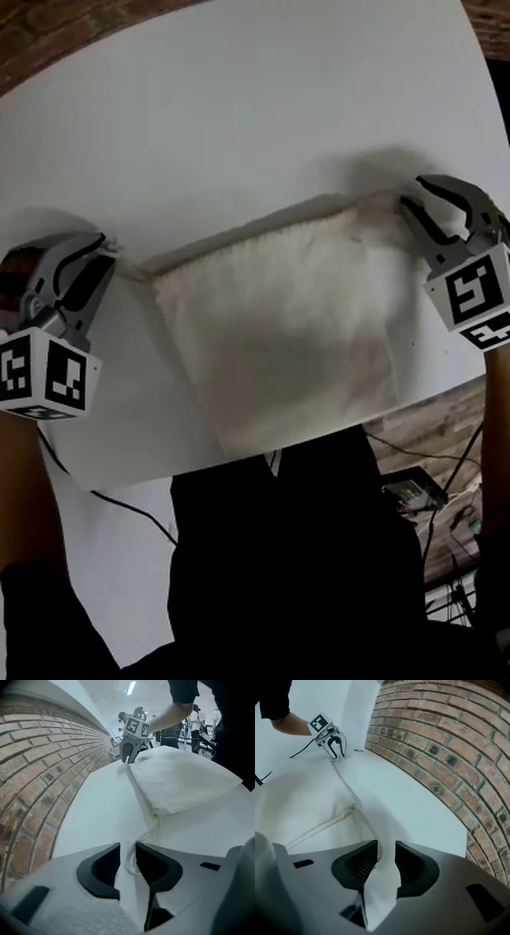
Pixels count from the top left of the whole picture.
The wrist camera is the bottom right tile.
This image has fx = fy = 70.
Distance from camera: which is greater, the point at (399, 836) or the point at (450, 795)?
point at (450, 795)

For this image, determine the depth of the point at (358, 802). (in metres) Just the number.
0.164

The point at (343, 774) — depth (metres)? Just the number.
0.219

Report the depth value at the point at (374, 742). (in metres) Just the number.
0.408

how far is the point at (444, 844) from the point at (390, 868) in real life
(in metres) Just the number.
0.143

